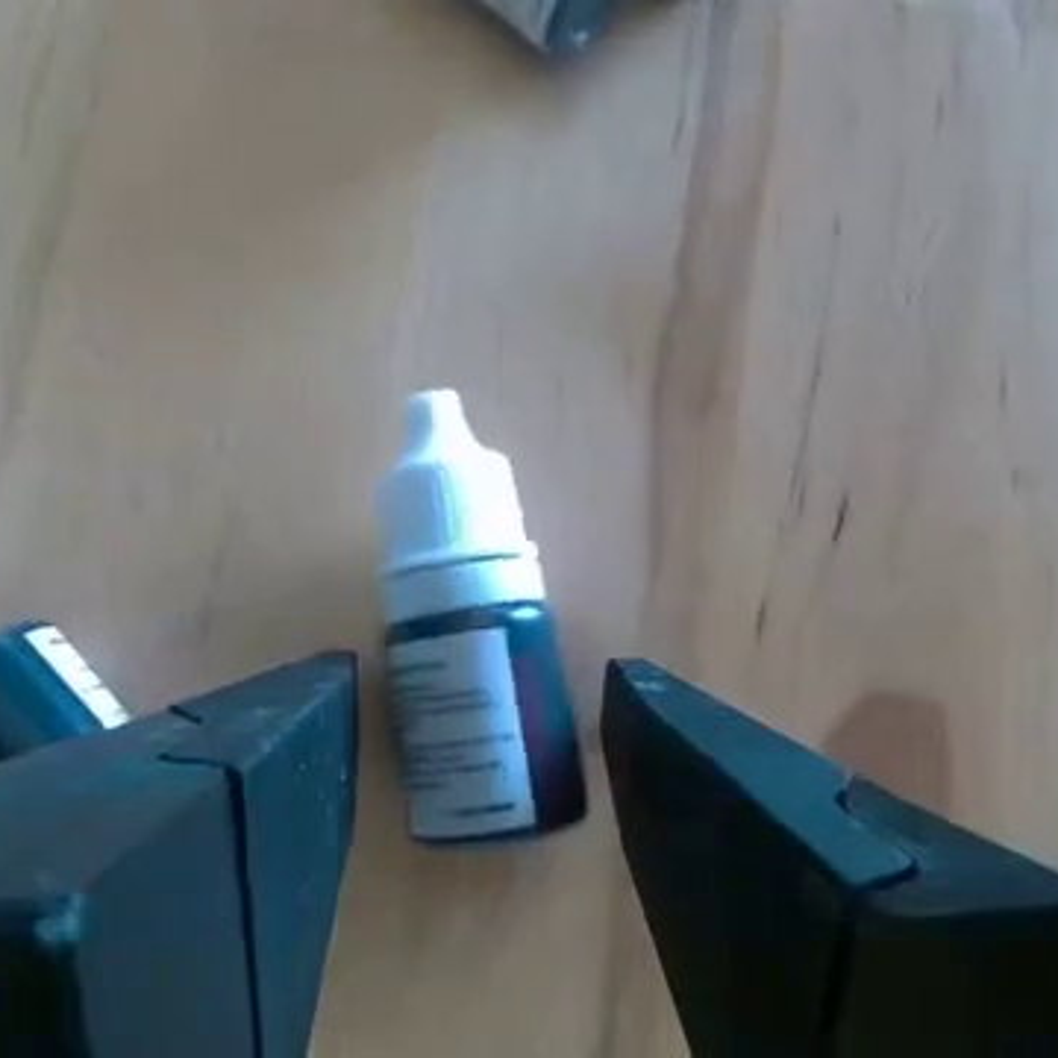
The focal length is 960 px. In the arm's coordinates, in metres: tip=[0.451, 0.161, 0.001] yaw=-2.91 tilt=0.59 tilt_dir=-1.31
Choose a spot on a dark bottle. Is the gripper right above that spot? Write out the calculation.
Dark bottle: pixel (465, 653)
Going straight down, the gripper lands at: (494, 698)
Offset right in the image ≈ -0.004 m
Offset up in the image ≈ 0.004 m
Image right, in the arm's axes = (cos(yaw), sin(yaw)) = (cos(-2.91), sin(-2.91)) = (-0.973, -0.230)
Image up, in the arm's axes = (-sin(yaw), cos(yaw)) = (0.230, -0.973)
Move = offset right × image right + offset up × image up = -0.004 × (-0.973, -0.230) + 0.004 × (0.230, -0.973) = (0.005, -0.003) m
New position = tip + move = (0.451, 0.161) + (0.005, -0.003) = (0.456, 0.158) m
Distance to move = √(0.005² + (-0.003)²) = 0.006 m
Lined up (within 0.02 m)? 0.006 < 0.02, so yes
